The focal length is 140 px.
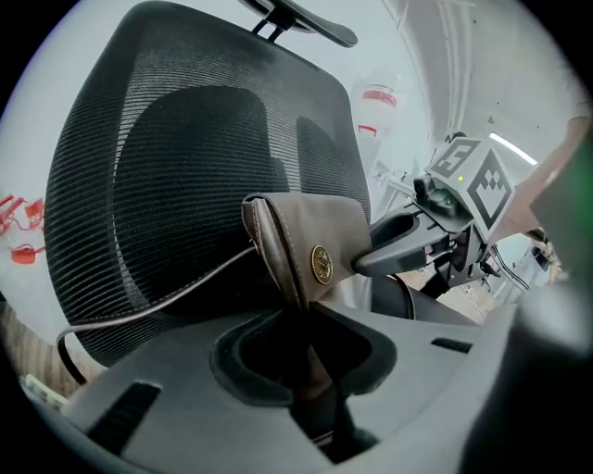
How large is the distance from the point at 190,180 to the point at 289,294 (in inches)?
4.41

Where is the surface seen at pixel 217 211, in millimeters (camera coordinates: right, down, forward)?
(-64, -19, 101)

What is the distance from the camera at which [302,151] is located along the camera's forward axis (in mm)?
173

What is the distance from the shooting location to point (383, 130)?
0.589 metres

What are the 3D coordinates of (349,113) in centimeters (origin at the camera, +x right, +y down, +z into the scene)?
(14.0, -33.0, 29.4)

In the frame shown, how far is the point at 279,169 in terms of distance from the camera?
14.7cm

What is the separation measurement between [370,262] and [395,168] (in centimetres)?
187.2

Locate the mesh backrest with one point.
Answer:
(184, 156)

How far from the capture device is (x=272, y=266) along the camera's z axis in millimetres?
94

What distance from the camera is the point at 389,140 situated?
63.8 centimetres

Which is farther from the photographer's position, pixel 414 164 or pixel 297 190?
pixel 414 164

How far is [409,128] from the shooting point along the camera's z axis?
1197 millimetres

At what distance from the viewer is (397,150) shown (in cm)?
126.0

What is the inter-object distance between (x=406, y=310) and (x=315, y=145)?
1.109ft

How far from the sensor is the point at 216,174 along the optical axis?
99 mm

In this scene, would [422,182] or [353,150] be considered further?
[353,150]

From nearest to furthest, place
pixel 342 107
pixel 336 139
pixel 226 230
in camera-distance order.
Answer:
pixel 226 230 < pixel 336 139 < pixel 342 107

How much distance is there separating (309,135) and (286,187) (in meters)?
0.103
